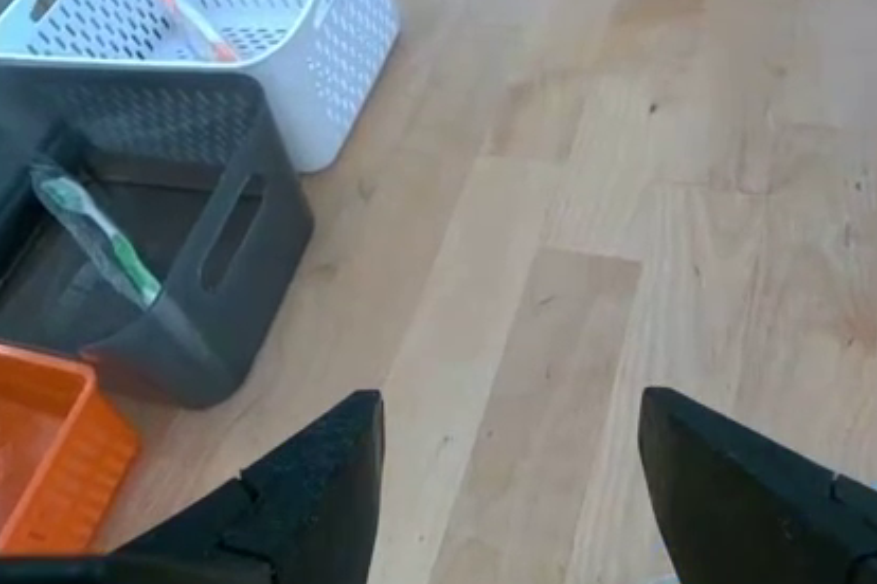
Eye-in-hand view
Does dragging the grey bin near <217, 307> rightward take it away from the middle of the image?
no

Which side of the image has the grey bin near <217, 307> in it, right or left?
left

